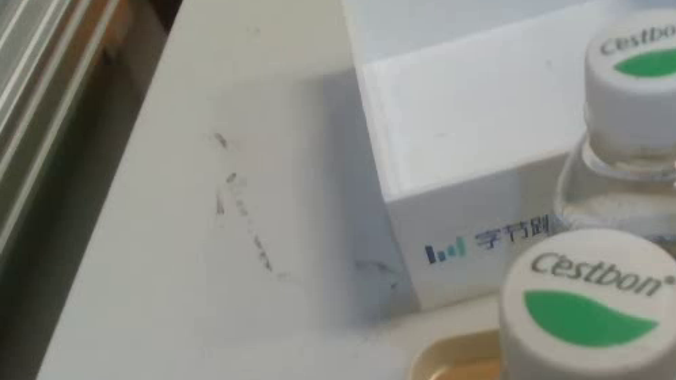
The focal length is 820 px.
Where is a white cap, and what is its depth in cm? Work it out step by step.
Position in the image: (653, 65)
Edges: (653, 10), (653, 148)
Size in the image = 148 - 10 = 138 px
Physical size ≈ 3.3 cm
Distance from the camera = focal length × physical size / size in the image = 820 × 3.3 / 138 = 19.6 cm
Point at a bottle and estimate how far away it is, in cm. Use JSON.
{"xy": [653, 170], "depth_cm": 20.1}
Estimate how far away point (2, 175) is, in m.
0.603
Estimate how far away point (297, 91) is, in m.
0.509
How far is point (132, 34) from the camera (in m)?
0.921
